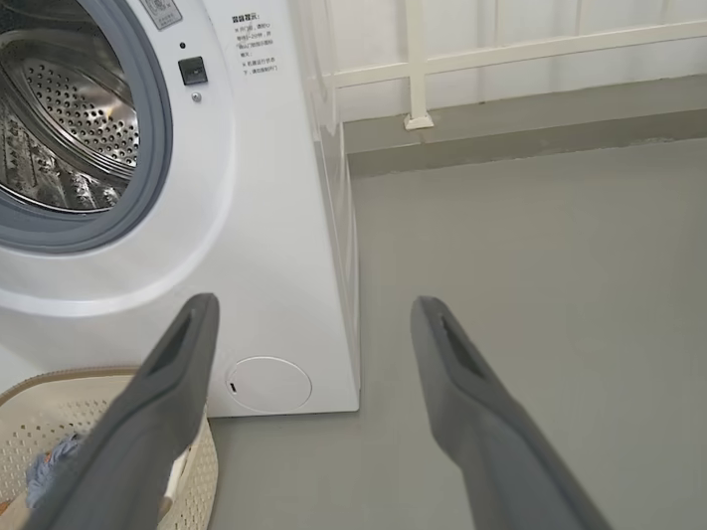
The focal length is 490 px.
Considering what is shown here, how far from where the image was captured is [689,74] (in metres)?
1.243

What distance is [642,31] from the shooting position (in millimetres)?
1111

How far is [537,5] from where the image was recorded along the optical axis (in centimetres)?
111.2

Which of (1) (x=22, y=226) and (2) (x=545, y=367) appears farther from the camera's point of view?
(2) (x=545, y=367)

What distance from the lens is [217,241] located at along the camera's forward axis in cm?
46.5

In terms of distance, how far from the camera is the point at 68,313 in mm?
528

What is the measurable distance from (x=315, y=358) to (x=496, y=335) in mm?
295

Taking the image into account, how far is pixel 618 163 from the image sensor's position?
1.087 metres

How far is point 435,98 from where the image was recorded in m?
1.287

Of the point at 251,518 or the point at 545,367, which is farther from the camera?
the point at 545,367

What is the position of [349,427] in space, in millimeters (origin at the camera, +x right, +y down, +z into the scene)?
(-7, 200, 624)

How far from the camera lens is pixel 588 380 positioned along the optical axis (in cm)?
64.2

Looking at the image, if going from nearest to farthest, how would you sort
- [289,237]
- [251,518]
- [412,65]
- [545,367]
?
[289,237], [251,518], [545,367], [412,65]

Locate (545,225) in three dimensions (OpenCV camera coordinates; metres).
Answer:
(0.346, -0.074, 0.932)

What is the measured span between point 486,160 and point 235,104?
0.896 m

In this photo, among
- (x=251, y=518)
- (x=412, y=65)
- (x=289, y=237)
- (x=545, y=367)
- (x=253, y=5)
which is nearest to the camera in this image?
(x=253, y=5)

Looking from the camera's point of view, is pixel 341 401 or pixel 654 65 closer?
pixel 341 401

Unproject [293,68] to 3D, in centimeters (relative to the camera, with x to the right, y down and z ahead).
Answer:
(-4.7, -15.5, 37.2)

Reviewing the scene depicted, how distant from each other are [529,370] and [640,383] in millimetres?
124

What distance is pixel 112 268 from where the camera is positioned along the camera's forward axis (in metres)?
0.509

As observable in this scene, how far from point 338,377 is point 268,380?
8.2 cm

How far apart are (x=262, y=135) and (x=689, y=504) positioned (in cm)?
53.3

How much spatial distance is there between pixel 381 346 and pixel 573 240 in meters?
0.406
